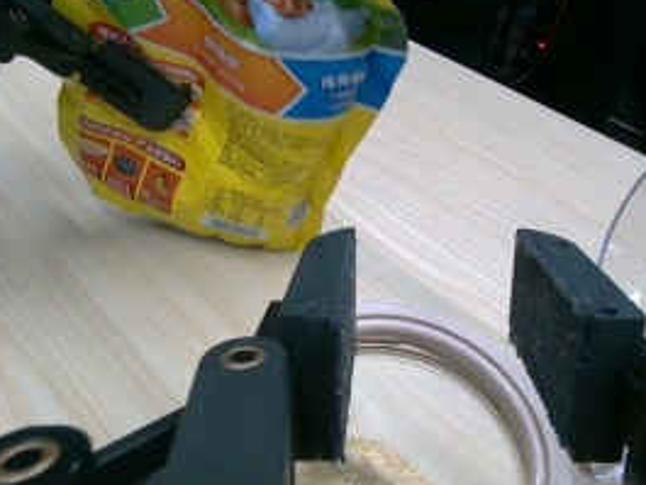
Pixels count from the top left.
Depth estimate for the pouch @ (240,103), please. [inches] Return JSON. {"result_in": 9.3}
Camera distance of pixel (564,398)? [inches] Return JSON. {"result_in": 3.1}
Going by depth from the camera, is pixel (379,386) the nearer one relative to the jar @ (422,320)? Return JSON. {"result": false}
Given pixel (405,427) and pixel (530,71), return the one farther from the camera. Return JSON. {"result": "pixel (530,71)"}
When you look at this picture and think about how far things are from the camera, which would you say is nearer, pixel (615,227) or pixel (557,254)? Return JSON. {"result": "pixel (557,254)"}
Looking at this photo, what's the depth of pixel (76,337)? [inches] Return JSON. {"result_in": 9.6}
